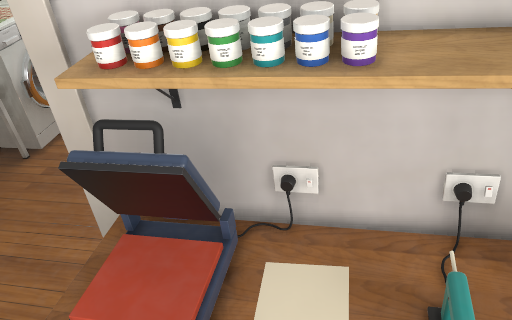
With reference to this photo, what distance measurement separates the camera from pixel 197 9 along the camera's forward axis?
801 mm

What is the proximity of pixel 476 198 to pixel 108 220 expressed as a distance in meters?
0.928

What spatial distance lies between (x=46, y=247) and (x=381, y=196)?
1.895m

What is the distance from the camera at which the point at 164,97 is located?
98.6cm

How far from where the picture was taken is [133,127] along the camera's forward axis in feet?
2.554

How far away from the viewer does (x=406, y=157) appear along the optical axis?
0.934m

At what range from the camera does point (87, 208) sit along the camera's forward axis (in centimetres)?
251.5

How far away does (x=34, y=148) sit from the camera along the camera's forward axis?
312.8 centimetres

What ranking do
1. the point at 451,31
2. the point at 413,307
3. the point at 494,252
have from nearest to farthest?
1. the point at 451,31
2. the point at 413,307
3. the point at 494,252

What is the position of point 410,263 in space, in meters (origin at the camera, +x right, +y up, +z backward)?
(0.325, -0.218, -0.939)

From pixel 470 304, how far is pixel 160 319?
526 millimetres

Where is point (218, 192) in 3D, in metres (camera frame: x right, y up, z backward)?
(-0.093, -0.081, -1.110)

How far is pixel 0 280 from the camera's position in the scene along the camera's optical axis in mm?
2119

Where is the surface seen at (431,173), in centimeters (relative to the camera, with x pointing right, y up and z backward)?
(37.1, -2.9, -94.2)

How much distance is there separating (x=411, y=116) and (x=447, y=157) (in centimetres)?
12.2

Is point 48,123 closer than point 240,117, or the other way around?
point 240,117

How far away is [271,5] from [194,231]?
1.723ft

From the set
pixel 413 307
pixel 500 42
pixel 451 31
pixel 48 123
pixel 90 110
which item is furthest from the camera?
pixel 48 123

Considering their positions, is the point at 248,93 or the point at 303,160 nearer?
the point at 248,93

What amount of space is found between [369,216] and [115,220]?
0.681 meters

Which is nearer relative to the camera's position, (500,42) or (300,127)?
(500,42)

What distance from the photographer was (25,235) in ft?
7.796

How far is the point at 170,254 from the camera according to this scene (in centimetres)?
94.4
